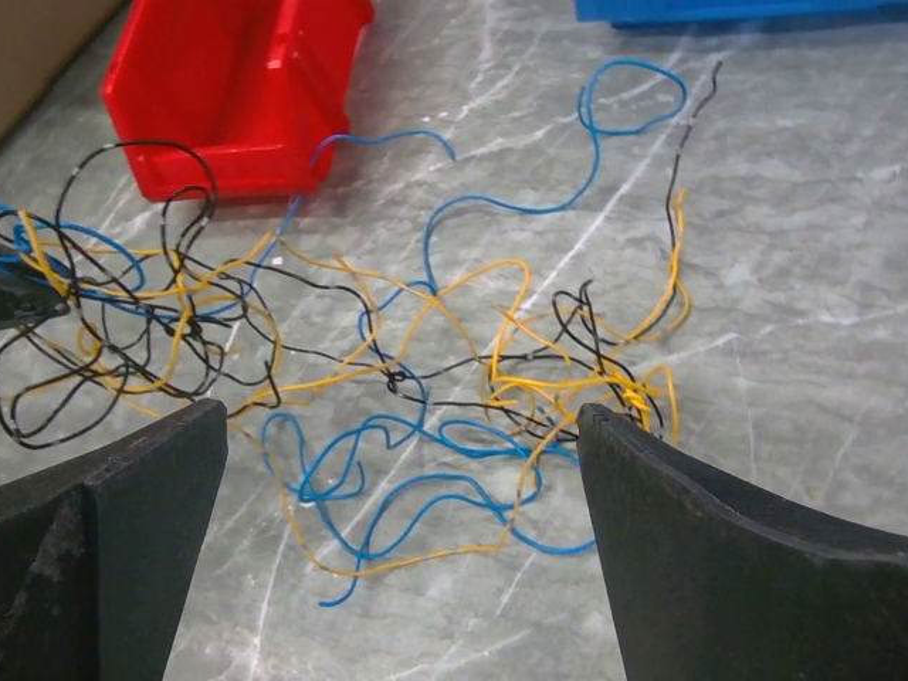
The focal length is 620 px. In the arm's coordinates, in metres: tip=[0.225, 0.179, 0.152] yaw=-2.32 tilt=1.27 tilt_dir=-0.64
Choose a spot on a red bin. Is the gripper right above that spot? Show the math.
Red bin: pixel (224, 84)
Going straight down, the gripper lands at: (519, 493)
Error right in the image ≈ -0.189 m
Error up in the image ≈ 0.285 m
Image right, in the arm's axes = (cos(yaw), sin(yaw)) = (cos(-2.32), sin(-2.32)) = (-0.681, -0.732)
Image up, in the arm's axes = (-sin(yaw), cos(yaw)) = (0.732, -0.681)
Move = error right · image right + error up · image up = -0.189 · (-0.681, -0.732) + 0.285 · (0.732, -0.681) = (0.337, -0.056) m
Target = tip + move = (0.225, 0.179) + (0.337, -0.056) = (0.562, 0.123) m
Distance to move = √(0.337² + (-0.056)²) = 0.342 m
Lined up (within 0.02 m)? 0.342 ≥ 0.02, so no
